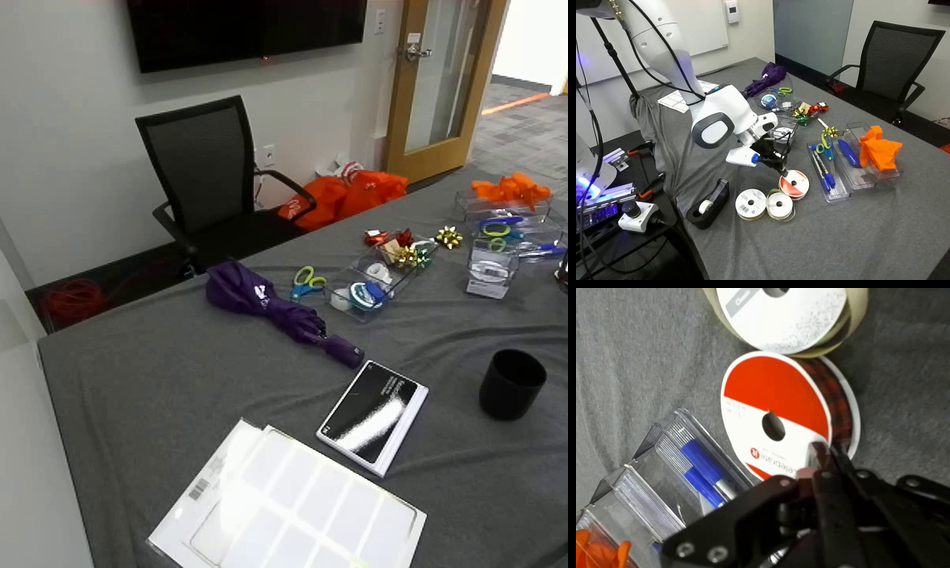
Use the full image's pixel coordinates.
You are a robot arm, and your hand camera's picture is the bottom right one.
The range from the camera to the surface at [928, 560] is 7.2 centimeters.
The range from the camera to the tray at [648, 503] is 32.4 centimeters.
The range from the camera to the surface at [738, 411] is 21.5 centimeters.
The range from the camera to the red-and-white spool at [795, 409] is 18.1 centimeters.
The range from the camera to the surface at [673, 361] is 26.8 centimeters.
